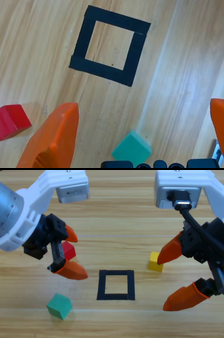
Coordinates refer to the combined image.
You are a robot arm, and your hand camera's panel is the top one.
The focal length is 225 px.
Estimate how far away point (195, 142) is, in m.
0.34
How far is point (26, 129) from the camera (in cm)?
35.2
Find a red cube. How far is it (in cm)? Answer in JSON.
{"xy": [6, 122], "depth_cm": 31.7}
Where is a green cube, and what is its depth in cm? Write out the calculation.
Location: (132, 149)
Edge pixels: (121, 141), (144, 161)
Apparent span = sqrt((144 - 121)**2 + (161 - 141)**2) = 30 px
Real span ~ 4.1 cm
Depth = focal length * real span / apparent span = 225 * 4.1 / 30 = 30.7 cm
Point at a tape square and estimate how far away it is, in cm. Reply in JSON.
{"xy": [109, 44], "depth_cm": 34.6}
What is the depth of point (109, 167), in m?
0.08
